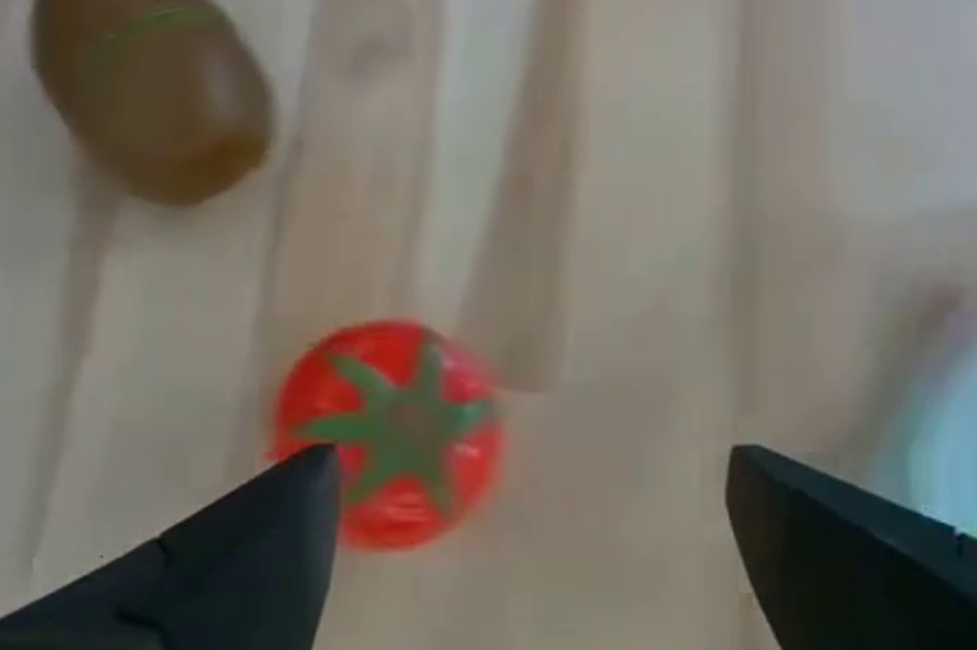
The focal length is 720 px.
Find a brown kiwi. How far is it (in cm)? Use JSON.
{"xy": [148, 82], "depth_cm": 18.0}
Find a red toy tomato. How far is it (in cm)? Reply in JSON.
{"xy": [389, 435], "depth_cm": 15.6}
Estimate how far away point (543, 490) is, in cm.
20.1
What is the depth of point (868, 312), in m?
0.221
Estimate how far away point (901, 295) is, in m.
0.223
